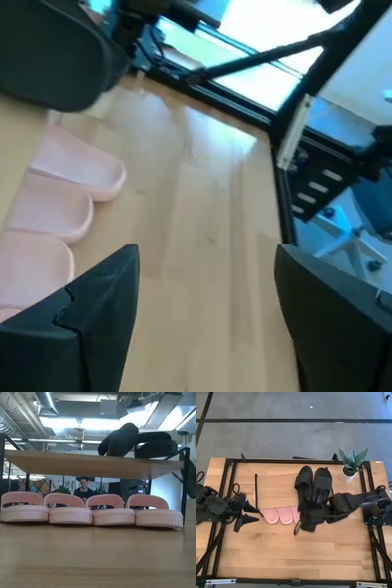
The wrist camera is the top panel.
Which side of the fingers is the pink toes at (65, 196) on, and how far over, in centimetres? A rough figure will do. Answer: 13 centimetres to the left.
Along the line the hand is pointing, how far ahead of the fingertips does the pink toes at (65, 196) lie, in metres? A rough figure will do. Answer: 0.30 metres more.
